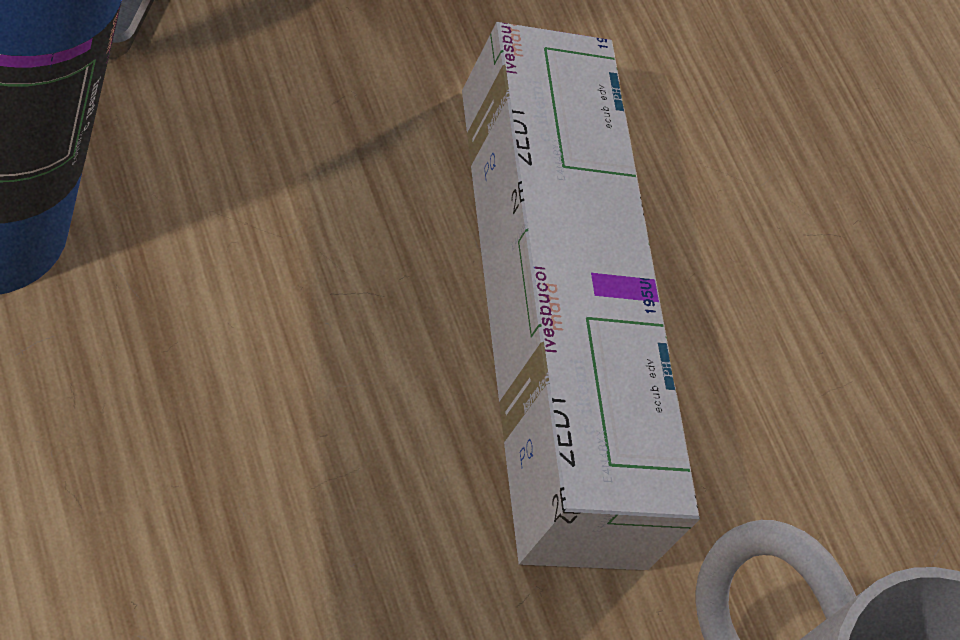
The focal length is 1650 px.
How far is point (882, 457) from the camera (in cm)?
59.3
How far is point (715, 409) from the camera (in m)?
0.58
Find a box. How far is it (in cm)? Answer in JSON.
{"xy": [573, 307], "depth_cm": 53.0}
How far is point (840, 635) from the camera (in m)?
0.43
